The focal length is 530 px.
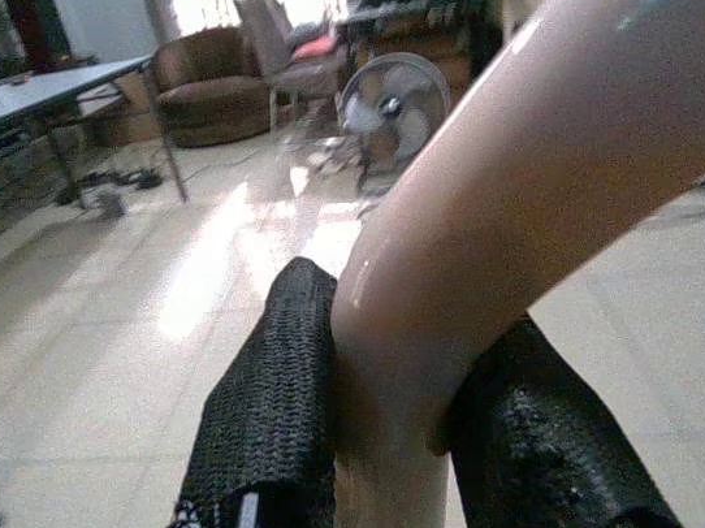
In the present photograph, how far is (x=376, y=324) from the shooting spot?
67 millimetres

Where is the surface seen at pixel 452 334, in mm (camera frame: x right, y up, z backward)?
(12, -8, -64)

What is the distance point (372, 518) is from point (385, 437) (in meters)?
0.02

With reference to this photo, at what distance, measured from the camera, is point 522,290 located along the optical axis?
0.06 metres

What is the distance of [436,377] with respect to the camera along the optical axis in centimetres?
6.8

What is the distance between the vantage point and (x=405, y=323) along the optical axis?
65 millimetres

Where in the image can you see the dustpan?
[532, 198]

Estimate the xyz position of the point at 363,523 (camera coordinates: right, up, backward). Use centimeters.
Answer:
(0.2, -4.5, -9.2)

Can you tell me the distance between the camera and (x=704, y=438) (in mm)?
930

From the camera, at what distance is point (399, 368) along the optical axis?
6.9 cm

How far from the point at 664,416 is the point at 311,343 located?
1096 mm

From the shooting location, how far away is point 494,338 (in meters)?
0.07

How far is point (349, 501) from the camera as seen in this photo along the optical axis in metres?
0.09
